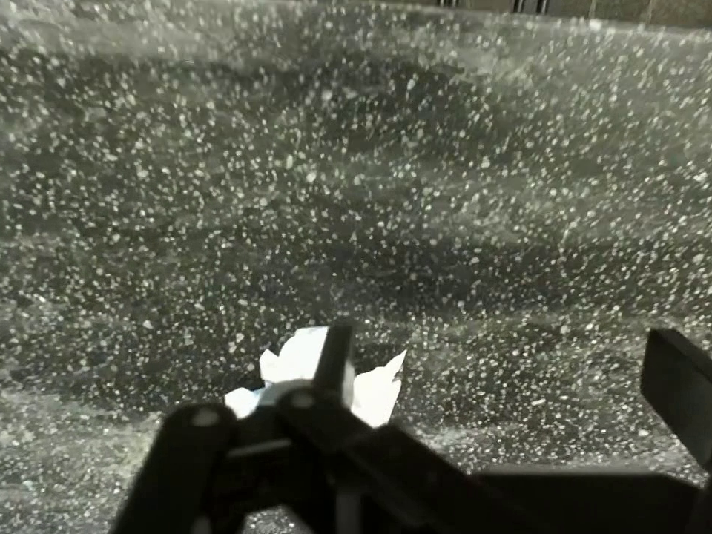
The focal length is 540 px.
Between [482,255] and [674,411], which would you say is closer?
[674,411]

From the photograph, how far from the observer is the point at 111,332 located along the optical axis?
9.87 inches

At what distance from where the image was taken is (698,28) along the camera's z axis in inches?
7.63

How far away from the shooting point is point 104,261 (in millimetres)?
235

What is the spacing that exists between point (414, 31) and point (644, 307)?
160 millimetres

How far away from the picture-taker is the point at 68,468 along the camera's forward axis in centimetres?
28.7

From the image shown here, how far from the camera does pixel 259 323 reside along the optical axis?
0.814ft

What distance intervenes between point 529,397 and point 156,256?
187 millimetres

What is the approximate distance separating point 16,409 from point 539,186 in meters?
0.260

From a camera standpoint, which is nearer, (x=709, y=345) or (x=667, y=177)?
(x=667, y=177)

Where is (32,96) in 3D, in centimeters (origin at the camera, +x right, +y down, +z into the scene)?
(-11.6, -6.1, 20.5)

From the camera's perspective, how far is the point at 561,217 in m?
0.223

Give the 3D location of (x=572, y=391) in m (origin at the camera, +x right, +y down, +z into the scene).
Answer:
(0.108, 0.063, 0.265)

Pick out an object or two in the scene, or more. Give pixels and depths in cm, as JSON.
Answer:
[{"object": "paper", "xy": [297, 358], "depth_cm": 24.2}]

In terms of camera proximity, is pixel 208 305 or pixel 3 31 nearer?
pixel 3 31

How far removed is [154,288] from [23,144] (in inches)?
2.83

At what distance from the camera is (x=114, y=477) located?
290 mm

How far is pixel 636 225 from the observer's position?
0.225m
